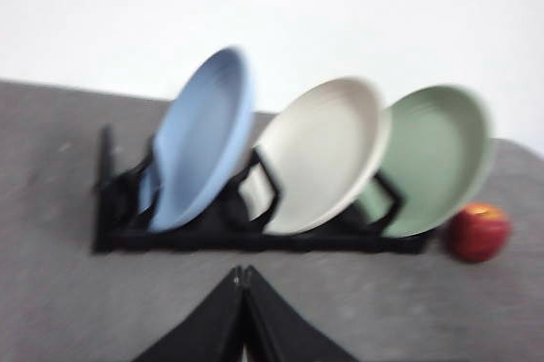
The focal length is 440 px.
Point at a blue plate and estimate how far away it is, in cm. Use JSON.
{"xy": [200, 139], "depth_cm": 47.3}
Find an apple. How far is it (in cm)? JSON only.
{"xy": [479, 230], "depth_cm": 54.3}
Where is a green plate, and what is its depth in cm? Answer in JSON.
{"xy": [435, 162], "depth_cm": 53.9}
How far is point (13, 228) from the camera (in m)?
0.421
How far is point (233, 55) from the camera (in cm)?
42.8
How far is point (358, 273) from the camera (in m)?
0.495
